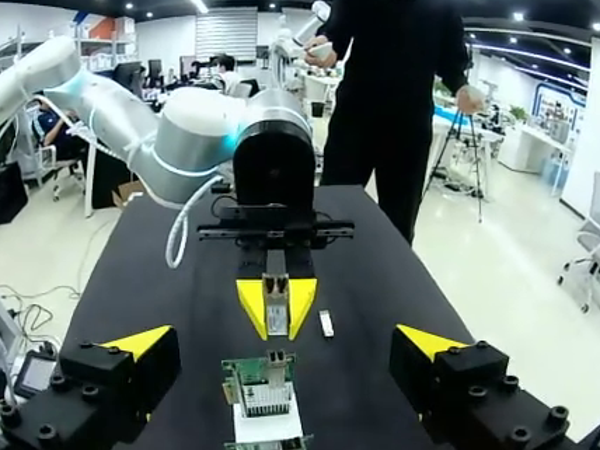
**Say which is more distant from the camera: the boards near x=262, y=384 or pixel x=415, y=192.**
Pixel x=415, y=192.

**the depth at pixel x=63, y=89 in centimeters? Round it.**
38 cm.

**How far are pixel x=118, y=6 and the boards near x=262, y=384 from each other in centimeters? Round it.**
684 cm.

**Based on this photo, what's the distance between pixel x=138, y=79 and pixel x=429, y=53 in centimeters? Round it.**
270 cm.

